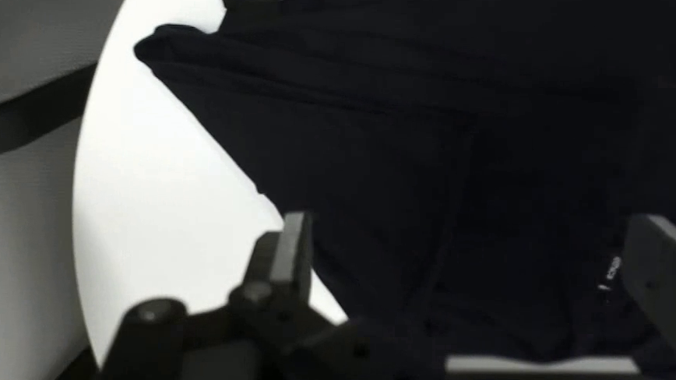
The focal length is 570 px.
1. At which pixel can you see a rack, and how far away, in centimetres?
no rack in this image
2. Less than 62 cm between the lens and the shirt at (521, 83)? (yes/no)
yes
